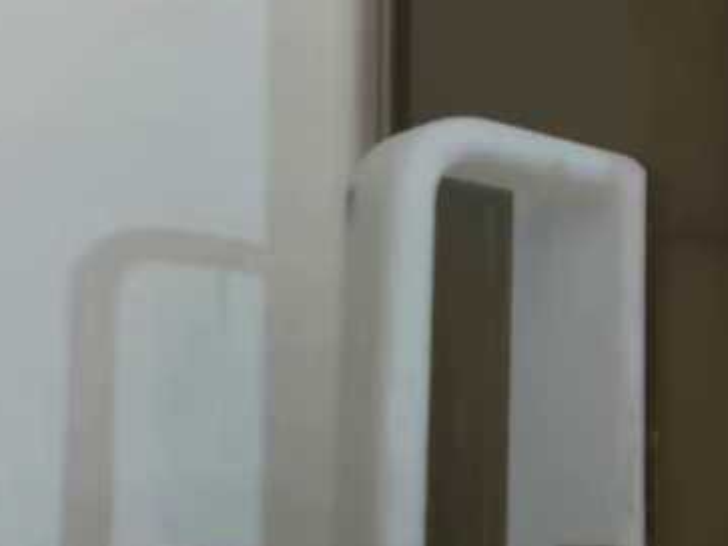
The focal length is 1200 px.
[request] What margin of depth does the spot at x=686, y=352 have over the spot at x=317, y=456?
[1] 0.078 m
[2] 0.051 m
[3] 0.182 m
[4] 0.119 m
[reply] 2
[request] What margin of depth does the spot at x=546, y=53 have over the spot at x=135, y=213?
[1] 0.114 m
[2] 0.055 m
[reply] 2
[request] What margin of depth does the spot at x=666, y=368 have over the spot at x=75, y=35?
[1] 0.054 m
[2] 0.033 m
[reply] 1
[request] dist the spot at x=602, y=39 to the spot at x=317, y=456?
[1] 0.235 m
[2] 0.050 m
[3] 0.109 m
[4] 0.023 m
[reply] 3
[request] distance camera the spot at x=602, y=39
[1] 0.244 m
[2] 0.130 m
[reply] 1
